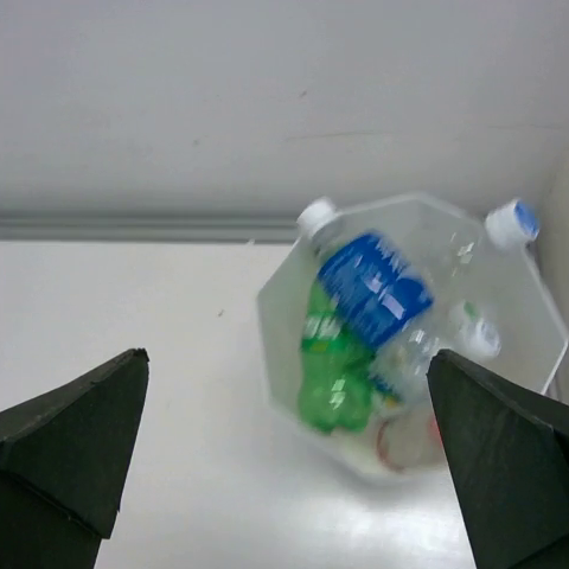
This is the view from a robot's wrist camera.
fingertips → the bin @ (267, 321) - 21.4 cm.
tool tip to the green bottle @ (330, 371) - 20.7 cm.
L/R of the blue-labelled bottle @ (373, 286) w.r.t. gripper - Right.
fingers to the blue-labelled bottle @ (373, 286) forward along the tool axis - 13.1 cm.
